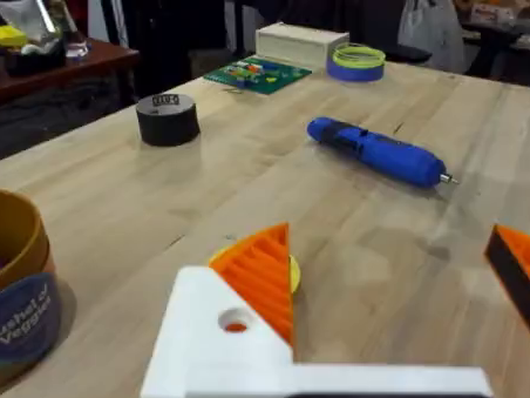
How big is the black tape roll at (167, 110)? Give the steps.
Actual size ≈ 8.1 cm
Edge pixels: (139, 124), (196, 115)
Apparent size = √((196 - 139)² + (124 - 115)²) = 58 px
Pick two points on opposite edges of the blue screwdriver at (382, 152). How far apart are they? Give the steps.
Actual size ≈ 4.4 cm
Edge pixels: (377, 170), (388, 137)
Apparent size = √((388 - 377)² + (170 - 137)²) = 35 px
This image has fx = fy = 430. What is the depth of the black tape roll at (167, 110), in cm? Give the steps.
Depth = focal length × actual size / apparent size = 430 × 8.1 / 58 = 60.1 cm
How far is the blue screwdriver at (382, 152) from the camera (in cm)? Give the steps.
Depth = focal length × actual size / apparent size = 430 × 4.4 / 35 = 54.1 cm
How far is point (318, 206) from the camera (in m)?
0.51
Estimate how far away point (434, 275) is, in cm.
41.3
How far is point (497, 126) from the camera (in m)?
0.70
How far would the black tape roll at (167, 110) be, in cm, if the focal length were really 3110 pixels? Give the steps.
Depth = focal length × actual size / apparent size = 3110 × 8.1 / 58 = 434.3 cm
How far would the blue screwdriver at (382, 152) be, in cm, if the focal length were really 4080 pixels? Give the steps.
Depth = focal length × actual size / apparent size = 4080 × 4.4 / 35 = 512.9 cm
